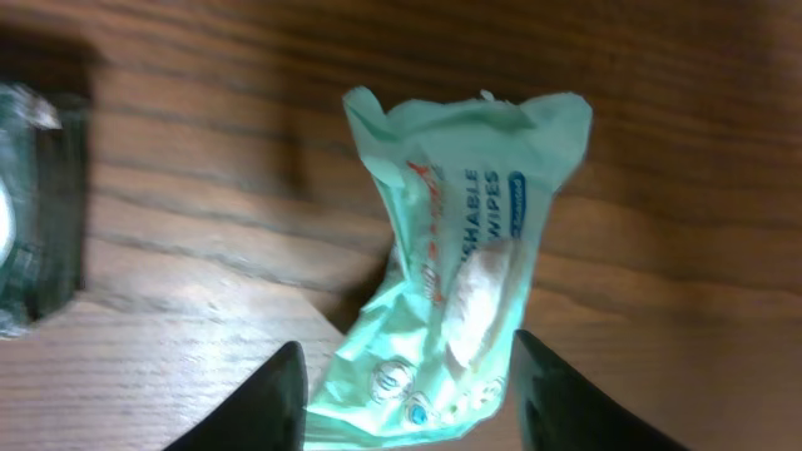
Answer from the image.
<question>If the robot was trying to centre the small dark green packet at [43, 120], did its aim overshoot to the left?</question>
<answer>No.</answer>
<question>Cropping steadily from the left border, which object starts losing pixels first: the green Kleenex packet at [471, 160] or the small dark green packet at [43, 120]?</question>
<answer>The small dark green packet.</answer>
